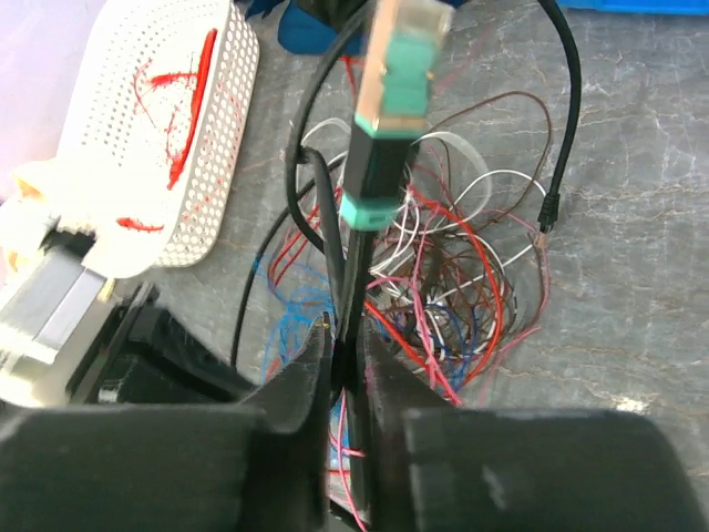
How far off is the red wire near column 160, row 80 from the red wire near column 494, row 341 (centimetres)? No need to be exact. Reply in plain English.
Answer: Taking depth into account, the red wire near column 494, row 341 and the red wire near column 160, row 80 are 55 centimeters apart.
